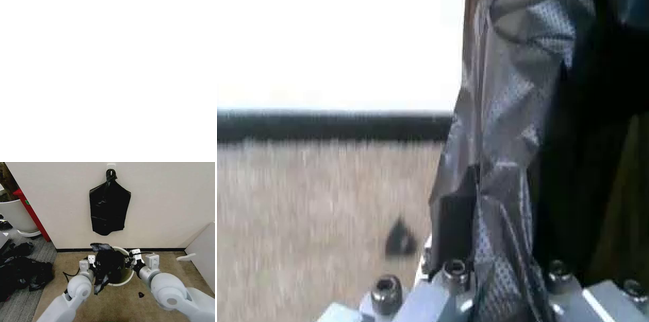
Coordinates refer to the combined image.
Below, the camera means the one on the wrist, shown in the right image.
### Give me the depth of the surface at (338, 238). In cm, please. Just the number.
50.1

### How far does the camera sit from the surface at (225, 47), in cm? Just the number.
44.7

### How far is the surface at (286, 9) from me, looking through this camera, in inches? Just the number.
16.8

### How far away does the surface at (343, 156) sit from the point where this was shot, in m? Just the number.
0.563

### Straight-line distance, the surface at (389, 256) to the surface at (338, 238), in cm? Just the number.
7.7

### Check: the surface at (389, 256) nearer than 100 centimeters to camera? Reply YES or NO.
YES

